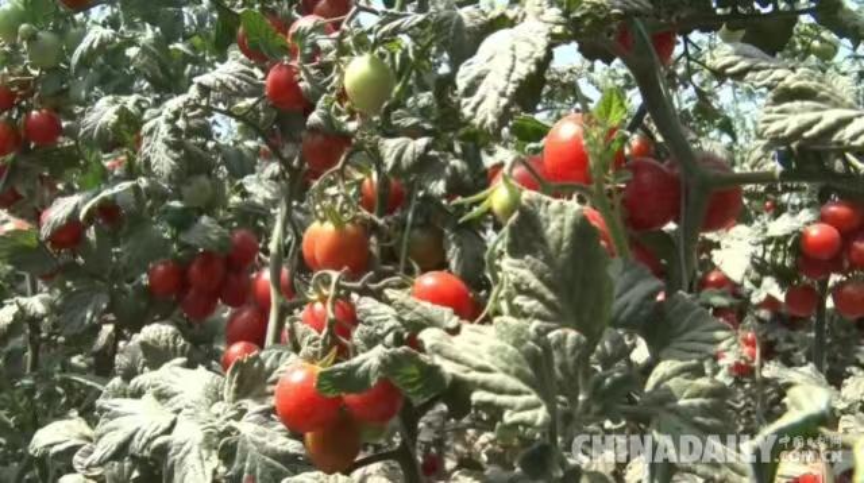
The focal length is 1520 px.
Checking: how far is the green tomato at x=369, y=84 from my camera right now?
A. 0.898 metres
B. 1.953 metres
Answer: A
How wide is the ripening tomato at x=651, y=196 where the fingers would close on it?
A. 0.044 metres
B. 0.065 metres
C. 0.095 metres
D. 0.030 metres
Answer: D
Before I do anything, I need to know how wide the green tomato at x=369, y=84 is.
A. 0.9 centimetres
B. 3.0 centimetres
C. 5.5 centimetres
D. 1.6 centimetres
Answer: B
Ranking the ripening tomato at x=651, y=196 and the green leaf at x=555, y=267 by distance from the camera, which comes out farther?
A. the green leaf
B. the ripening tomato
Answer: B
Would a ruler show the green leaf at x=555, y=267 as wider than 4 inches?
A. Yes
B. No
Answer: B
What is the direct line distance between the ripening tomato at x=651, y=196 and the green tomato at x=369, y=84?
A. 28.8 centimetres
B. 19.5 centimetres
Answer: B
